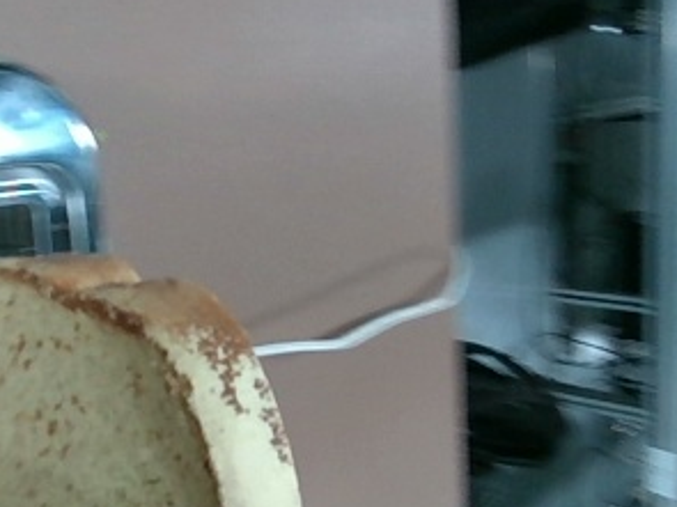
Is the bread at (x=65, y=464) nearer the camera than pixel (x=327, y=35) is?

Yes

